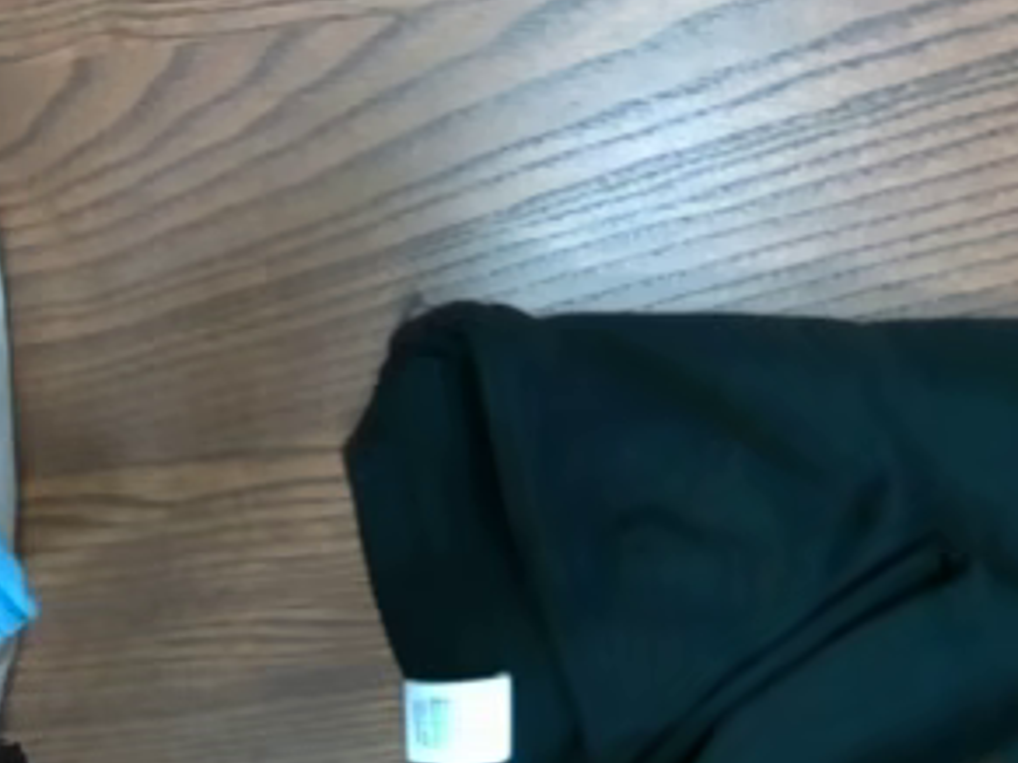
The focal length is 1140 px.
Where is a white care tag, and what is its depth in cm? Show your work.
Location: (456, 712)
Edges: (408, 725), (510, 721)
Span in pixels = √((510 - 408)² + (725 - 721)²) = 102 px
Actual span ≈ 3.1 cm
Depth = focal length × actual span / span in pixels = 1140 × 3.1 / 102 = 34.6 cm
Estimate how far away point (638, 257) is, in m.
0.343
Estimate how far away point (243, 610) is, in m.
0.351
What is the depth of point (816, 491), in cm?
33.9
